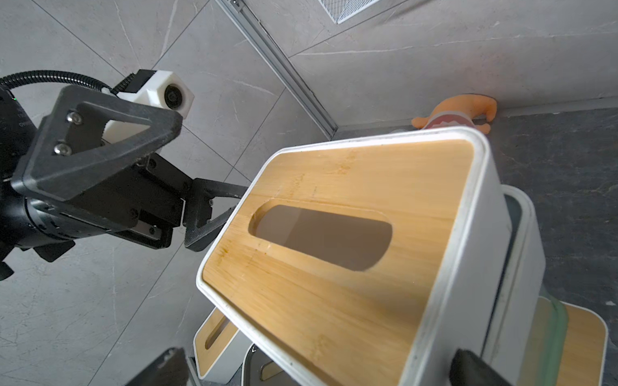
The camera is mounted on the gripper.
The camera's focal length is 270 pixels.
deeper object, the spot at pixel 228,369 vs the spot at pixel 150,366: the spot at pixel 228,369
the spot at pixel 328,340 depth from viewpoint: 4.0 inches
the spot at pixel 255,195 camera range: 7.9 inches
